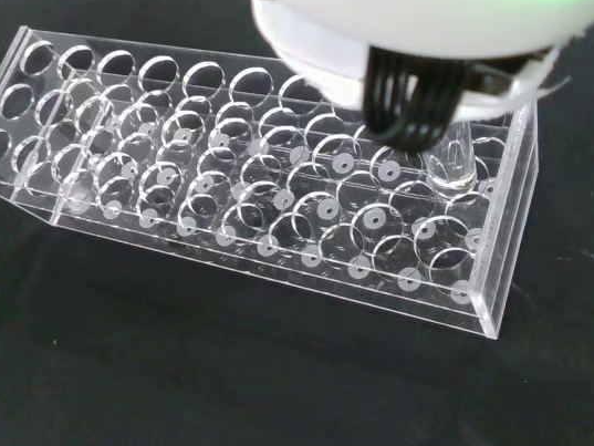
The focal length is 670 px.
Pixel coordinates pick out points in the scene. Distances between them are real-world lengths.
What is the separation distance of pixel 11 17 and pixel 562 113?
0.36 m

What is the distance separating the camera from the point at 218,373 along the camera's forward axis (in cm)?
31.6

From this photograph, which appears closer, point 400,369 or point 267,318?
point 400,369

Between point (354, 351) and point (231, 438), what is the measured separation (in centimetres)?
6.7

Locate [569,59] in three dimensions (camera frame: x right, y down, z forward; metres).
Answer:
(0.127, -0.077, 0.315)

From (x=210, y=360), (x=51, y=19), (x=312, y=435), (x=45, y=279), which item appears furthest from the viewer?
(x=51, y=19)

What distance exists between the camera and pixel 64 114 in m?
0.33

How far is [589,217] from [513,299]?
0.05 m

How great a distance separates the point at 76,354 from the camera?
345 millimetres

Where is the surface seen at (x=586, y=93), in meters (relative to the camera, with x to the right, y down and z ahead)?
(0.132, -0.059, 0.306)

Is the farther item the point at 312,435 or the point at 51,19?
the point at 51,19

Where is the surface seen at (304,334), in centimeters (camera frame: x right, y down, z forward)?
(0.4, 5.1, 30.9)

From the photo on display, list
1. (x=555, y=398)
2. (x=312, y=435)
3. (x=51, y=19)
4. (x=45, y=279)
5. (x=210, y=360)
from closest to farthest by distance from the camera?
1. (x=555, y=398)
2. (x=312, y=435)
3. (x=210, y=360)
4. (x=45, y=279)
5. (x=51, y=19)

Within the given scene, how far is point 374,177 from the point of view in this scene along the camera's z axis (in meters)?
0.31

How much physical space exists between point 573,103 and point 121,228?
234 millimetres

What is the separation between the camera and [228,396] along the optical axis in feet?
1.02

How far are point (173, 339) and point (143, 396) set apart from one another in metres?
0.03

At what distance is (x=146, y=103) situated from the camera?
1.042 ft

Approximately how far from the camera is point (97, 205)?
33.1 centimetres

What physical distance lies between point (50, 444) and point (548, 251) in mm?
247

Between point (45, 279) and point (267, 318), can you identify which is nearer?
point (267, 318)

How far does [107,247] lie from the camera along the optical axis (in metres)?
0.36

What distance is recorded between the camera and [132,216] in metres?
0.36
